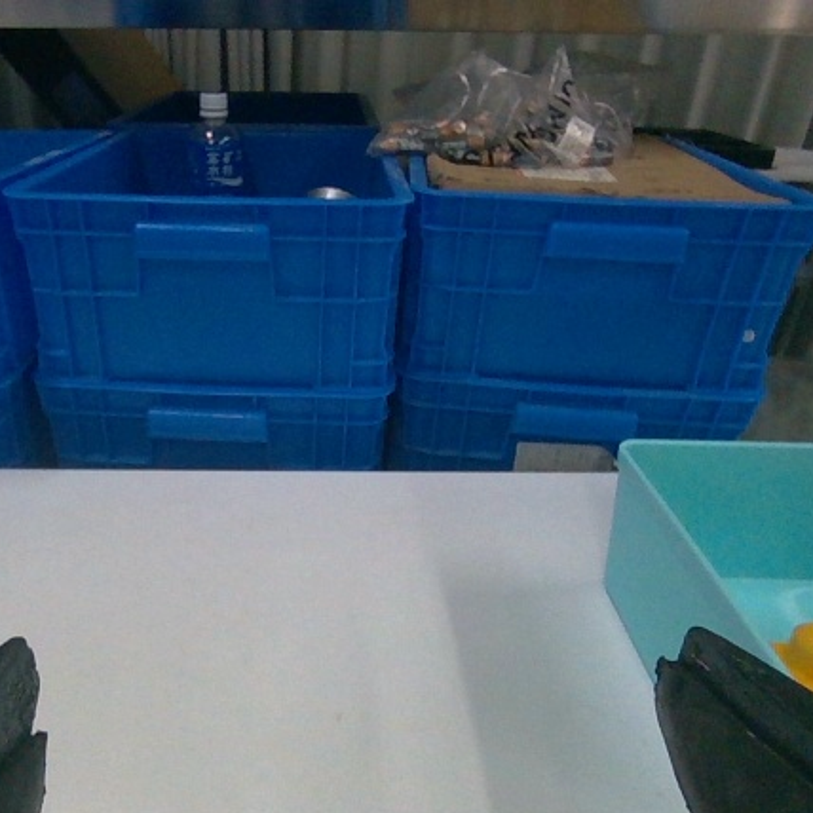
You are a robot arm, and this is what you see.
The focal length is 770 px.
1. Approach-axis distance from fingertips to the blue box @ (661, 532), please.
Still 0.258m.
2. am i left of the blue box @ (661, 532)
Yes
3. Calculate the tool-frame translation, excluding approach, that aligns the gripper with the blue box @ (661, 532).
Move 0.188m right and 0.163m down.
